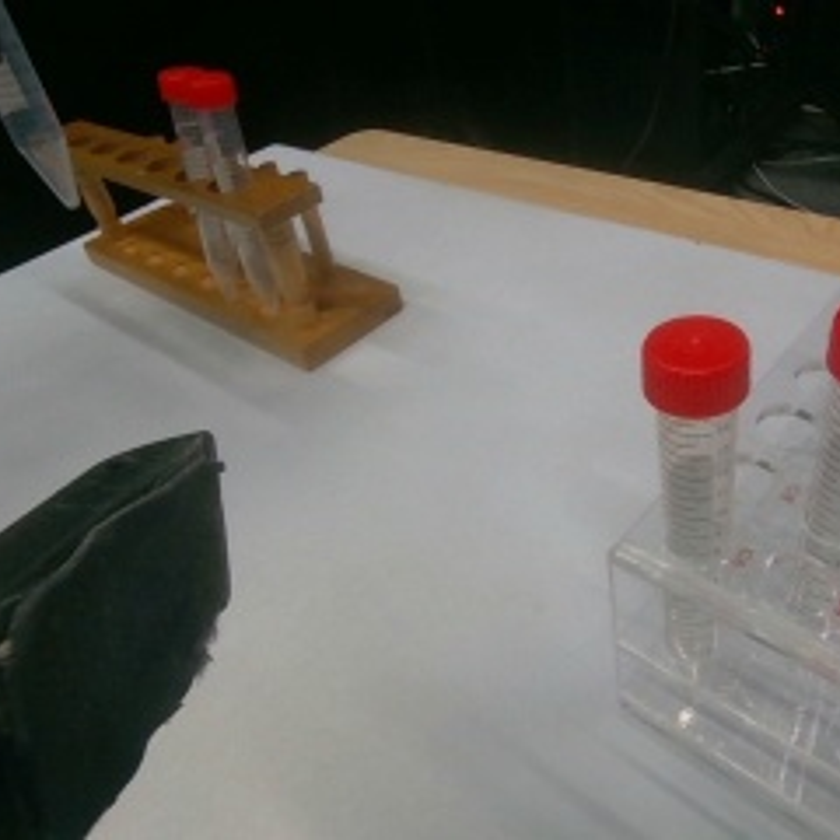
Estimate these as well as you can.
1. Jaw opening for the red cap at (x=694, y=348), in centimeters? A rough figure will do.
~2 centimeters.
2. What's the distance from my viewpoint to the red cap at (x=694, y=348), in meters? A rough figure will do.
~0.15 meters.
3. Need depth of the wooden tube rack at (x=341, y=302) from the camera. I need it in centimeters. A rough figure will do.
~40 centimeters.
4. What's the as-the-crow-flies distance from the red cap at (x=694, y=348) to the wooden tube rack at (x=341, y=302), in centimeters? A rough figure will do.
~29 centimeters.
